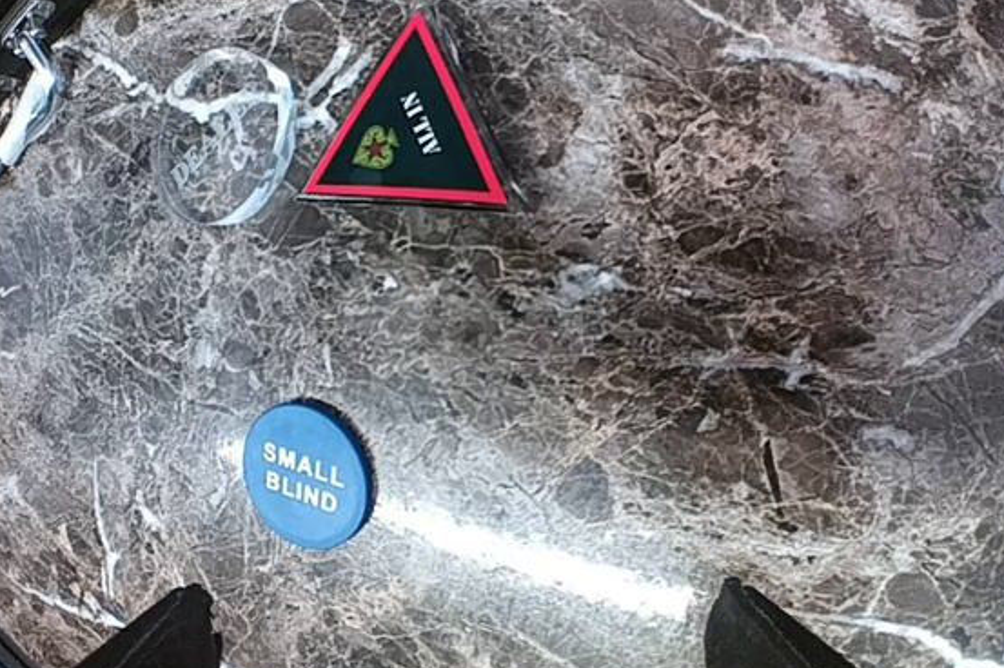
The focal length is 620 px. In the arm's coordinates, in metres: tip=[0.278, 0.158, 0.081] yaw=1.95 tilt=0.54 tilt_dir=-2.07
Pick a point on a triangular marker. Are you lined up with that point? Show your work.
Triangular marker: at (414, 142)
Where the gripper would land: (559, 498)
Offset right in the image ≈ -0.036 m
Offset up in the image ≈ 0.094 m
Image right, in the arm's axes = (cos(yaw), sin(yaw)) = (cos(1.95), sin(1.95)) = (-0.370, 0.929)
Image up, in the arm's axes = (-sin(yaw), cos(yaw)) = (-0.929, -0.370)
Move = offset right · image right + offset up · image up = -0.036 · (-0.370, 0.929) + 0.094 · (-0.929, -0.370) = (-0.074, -0.068) m
Target = tip + move = (0.278, 0.158) + (-0.074, -0.068) = (0.204, 0.090) m
Length of the move = √((-0.074)² + (-0.068)²) = 0.100 m
Lined up (within 0.02 m)? 0.100 ≥ 0.02, so no
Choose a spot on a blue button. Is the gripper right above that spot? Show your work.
Blue button: at (305, 460)
Where the gripper would land: (559, 498)
Offset right in the image ≈ -0.078 m
Offset up in the image ≈ 0.003 m
Image right, in the arm's axes = (cos(yaw), sin(yaw)) = (cos(1.95), sin(1.95)) = (-0.370, 0.929)
Image up, in the arm's axes = (-sin(yaw), cos(yaw)) = (-0.929, -0.370)
Move = offset right · image right + offset up · image up = -0.078 · (-0.370, 0.929) + 0.003 · (-0.929, -0.370) = (0.026, -0.074) m
Target = tip + move = (0.278, 0.158) + (0.026, -0.074) = (0.304, 0.084) m
Length of the move = √(0.026² + (-0.074)²) = 0.078 m
Lined up (within 0.02 m)? 0.078 ≥ 0.02, so no
